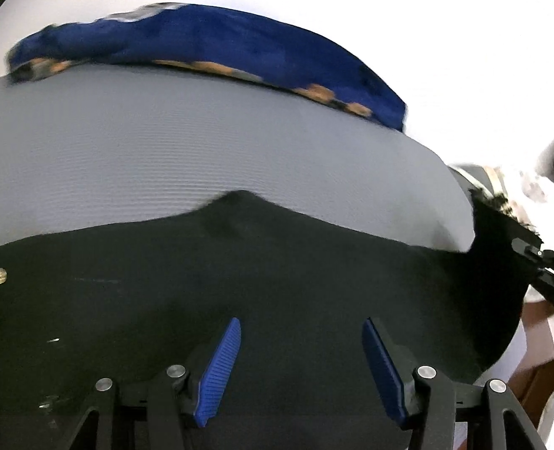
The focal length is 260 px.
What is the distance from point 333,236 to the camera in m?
0.24

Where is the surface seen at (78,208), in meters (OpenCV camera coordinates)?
(-0.162, -0.018, 0.166)

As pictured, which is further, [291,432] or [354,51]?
[354,51]

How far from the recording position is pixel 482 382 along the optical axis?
0.21 m

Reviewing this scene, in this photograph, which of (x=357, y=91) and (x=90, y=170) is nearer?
(x=90, y=170)

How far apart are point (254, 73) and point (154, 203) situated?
0.29 m

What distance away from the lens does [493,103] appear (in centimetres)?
55.1

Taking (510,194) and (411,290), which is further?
(510,194)

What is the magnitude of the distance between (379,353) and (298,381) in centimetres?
8.6

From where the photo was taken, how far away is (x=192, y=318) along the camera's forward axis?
5.57 inches

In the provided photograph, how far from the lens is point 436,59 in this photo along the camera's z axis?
0.45m

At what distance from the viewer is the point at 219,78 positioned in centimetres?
36.4

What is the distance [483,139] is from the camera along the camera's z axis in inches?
26.23

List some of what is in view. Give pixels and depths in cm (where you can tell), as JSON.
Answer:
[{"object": "black pants", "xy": [257, 305], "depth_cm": 16.5}, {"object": "grey mesh bed", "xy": [173, 145]}, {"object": "blue pillow", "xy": [223, 40], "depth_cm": 31.0}]

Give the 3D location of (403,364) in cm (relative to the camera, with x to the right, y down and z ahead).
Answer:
(4.2, 4.6, 7.0)

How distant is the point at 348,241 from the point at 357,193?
0.10m

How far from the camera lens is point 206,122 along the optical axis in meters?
0.28

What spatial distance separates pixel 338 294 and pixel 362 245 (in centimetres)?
7.2
